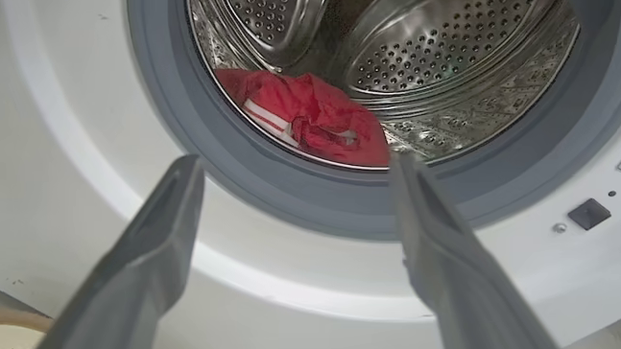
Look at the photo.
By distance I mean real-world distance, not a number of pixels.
d(the point at (65, 339), the point at (620, 207)) ... 38.2 cm
depth to the point at (334, 132) ... 52.5 cm
deeper object, the point at (65, 339) vs the point at (33, 158) ... the point at (33, 158)
the point at (619, 127) distance to camera ... 31.2 cm
viewer distance to the point at (610, 96) ... 29.6 cm
depth of the point at (388, 257) ... 41.2 cm
